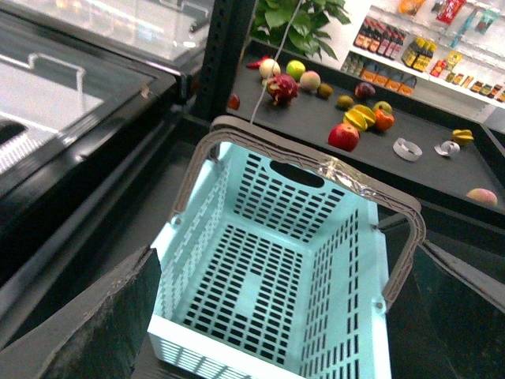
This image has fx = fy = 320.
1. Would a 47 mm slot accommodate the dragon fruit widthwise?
no
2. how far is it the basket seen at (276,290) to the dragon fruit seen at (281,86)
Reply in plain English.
Around 794 mm.
